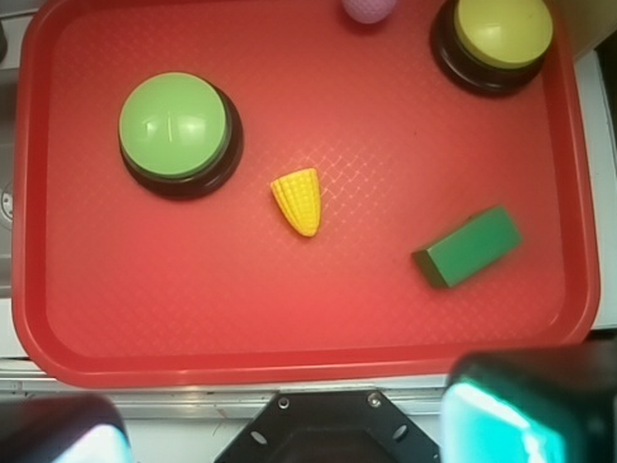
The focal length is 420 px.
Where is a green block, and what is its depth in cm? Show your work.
Location: (467, 248)
Edges: (425, 276), (513, 220)
Span in the image = √((513 − 425)² + (276 − 220)²) = 104 px
True span ≈ 6.7 cm
Depth = focal length × true span / span in the image = 420 × 6.7 / 104 = 27.1 cm
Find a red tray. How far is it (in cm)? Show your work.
Location: (287, 328)
Edges: (15, 184), (585, 161)
Span in the image = √((585 − 15)² + (184 − 161)²) = 570 px
True span ≈ 40.0 cm
Depth = focal length × true span / span in the image = 420 × 40.0 / 570 = 29.5 cm
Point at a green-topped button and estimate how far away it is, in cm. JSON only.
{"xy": [172, 127], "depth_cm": 25.9}
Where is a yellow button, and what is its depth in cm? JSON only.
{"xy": [502, 23], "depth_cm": 27.3}
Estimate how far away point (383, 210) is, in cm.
29.5
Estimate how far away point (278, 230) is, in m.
0.292
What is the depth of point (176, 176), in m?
0.264
